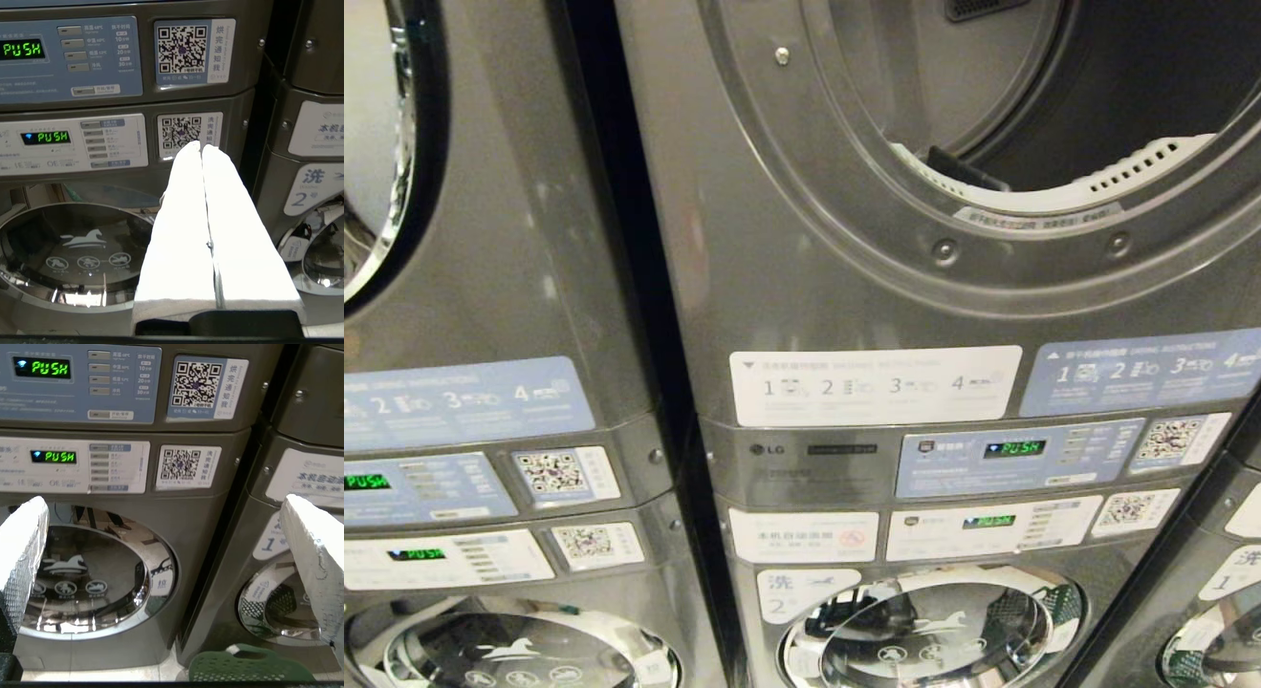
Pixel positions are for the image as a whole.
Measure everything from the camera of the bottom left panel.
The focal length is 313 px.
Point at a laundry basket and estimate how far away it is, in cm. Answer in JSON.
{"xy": [248, 666], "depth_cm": 99.3}
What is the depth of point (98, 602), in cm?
84.6
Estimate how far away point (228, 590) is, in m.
0.811
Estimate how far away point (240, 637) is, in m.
0.975
